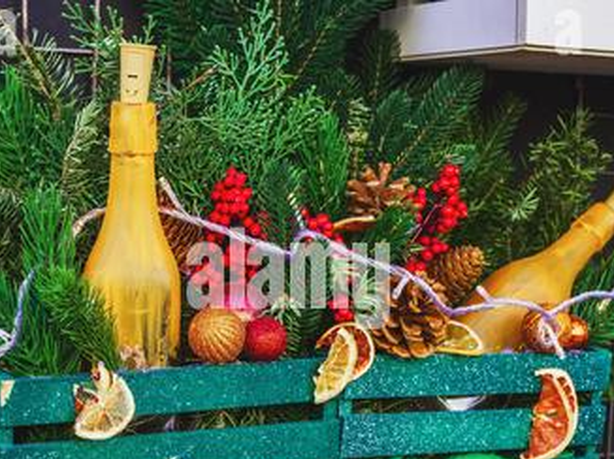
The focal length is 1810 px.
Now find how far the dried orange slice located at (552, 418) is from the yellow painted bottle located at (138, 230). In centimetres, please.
roughly 44 centimetres

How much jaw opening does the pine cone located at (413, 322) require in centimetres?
roughly 6 centimetres

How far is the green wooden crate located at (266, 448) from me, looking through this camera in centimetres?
roughly 163 centimetres

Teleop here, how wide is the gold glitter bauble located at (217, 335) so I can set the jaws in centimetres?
roughly 5 centimetres

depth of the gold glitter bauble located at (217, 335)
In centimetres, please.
roughly 159 centimetres

